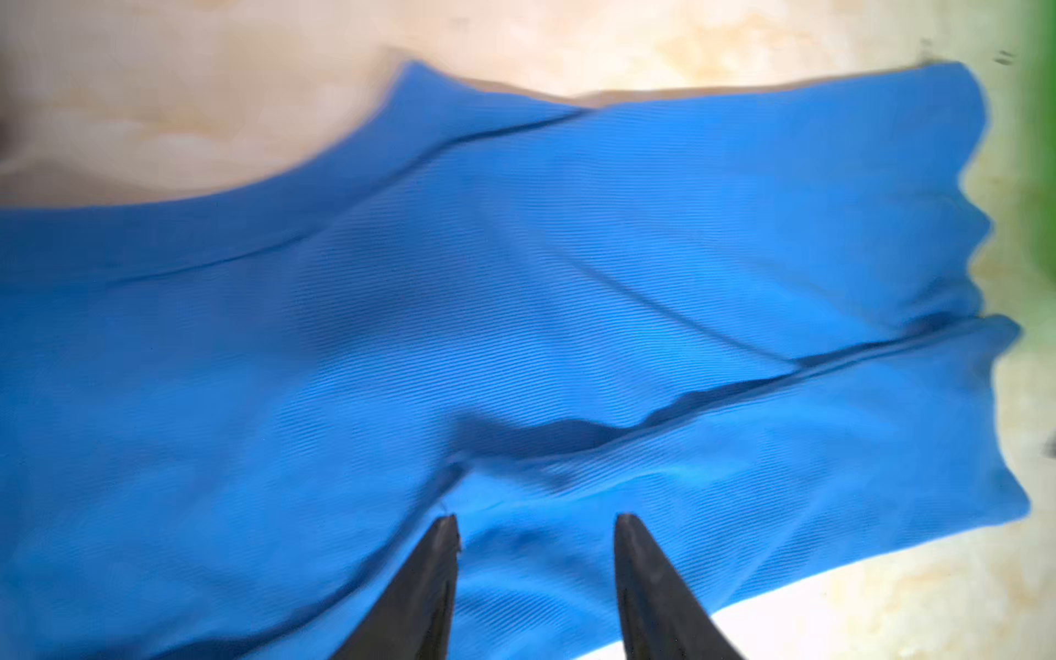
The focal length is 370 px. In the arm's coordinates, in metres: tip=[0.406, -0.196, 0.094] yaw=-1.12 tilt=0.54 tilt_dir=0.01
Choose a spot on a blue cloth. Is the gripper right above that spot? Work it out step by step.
Blue cloth: at (540, 317)
Going straight down, the gripper lands at: (486, 447)
Gap right in the image ≈ 0.026 m
Gap up in the image ≈ 0.056 m
Image right, in the arm's axes = (cos(yaw), sin(yaw)) = (cos(-1.12), sin(-1.12)) = (0.436, -0.900)
Image up, in the arm's axes = (-sin(yaw), cos(yaw)) = (0.900, 0.436)
Move = gap right × image right + gap up × image up = 0.026 × (0.436, -0.900) + 0.056 × (0.900, 0.436) = (0.062, 0.001) m
Goal = tip + move = (0.406, -0.196) + (0.062, 0.001) = (0.468, -0.195) m
Length of the move = √(0.062² + 0.001²) = 0.062 m
Lined up (within 0.02 m)? 0.062 ≥ 0.02, so no
